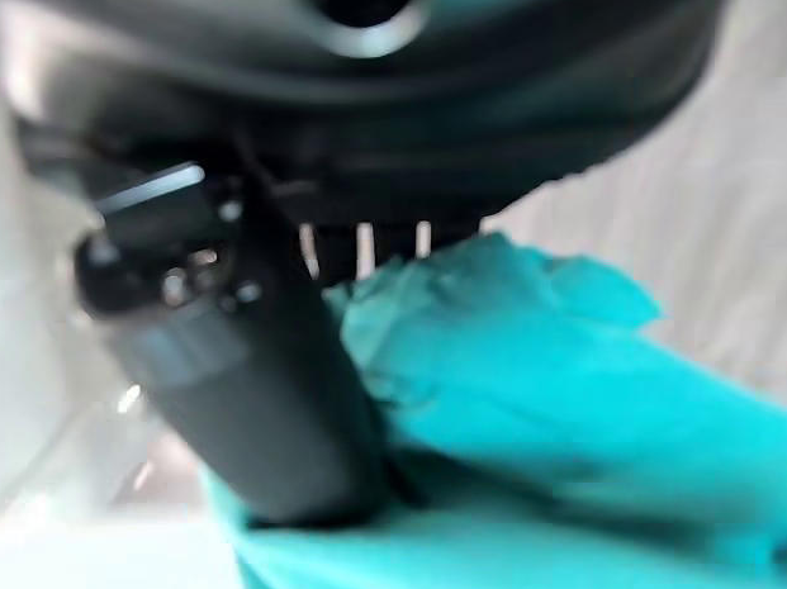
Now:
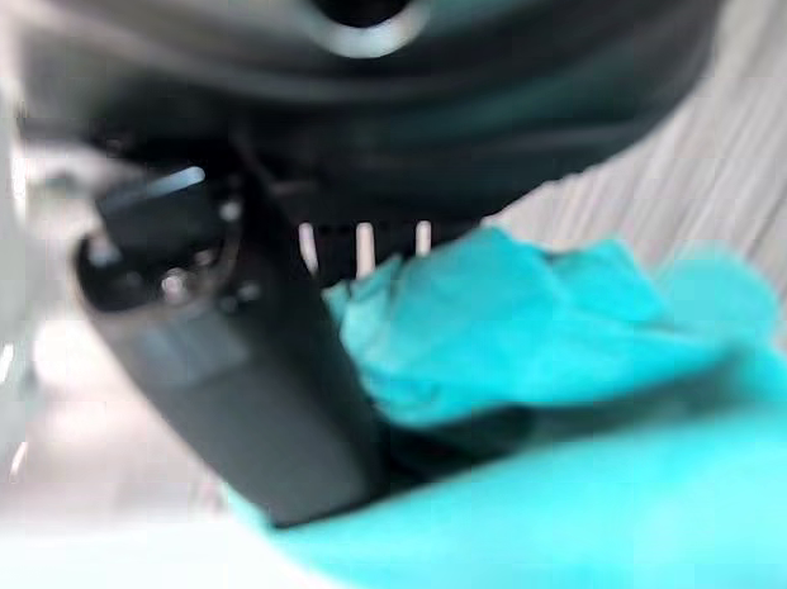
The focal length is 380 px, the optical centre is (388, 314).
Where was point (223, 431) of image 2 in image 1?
on the gripper
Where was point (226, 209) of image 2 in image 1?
on the gripper
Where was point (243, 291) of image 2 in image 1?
on the gripper
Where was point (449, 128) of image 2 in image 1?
on the gripper
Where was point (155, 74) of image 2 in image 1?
on the gripper
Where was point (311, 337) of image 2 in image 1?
on the gripper
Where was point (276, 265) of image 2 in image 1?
on the gripper
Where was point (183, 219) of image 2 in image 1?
on the gripper
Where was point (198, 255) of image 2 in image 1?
on the gripper
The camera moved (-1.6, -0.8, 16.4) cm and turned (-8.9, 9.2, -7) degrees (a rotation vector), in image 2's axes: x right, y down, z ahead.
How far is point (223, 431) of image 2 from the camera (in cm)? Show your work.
In image 1: it moves with the camera, so can't triangulate
Estimated depth ≈ 6.4 cm
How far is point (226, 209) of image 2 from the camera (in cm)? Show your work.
In image 1: it moves with the camera, so can't triangulate
Estimated depth ≈ 5.3 cm
